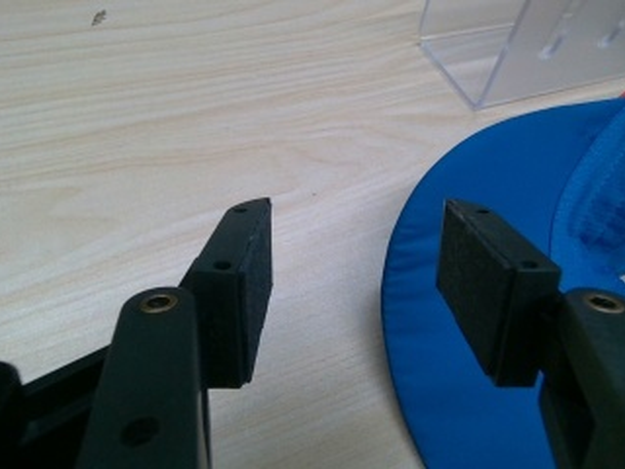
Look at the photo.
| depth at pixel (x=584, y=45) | 20.6 centimetres. |
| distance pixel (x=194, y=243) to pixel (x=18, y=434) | 10.8 centimetres. |
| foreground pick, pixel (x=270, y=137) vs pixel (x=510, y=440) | Pixel (x=510, y=440). |
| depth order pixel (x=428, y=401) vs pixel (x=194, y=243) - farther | Pixel (x=194, y=243). |
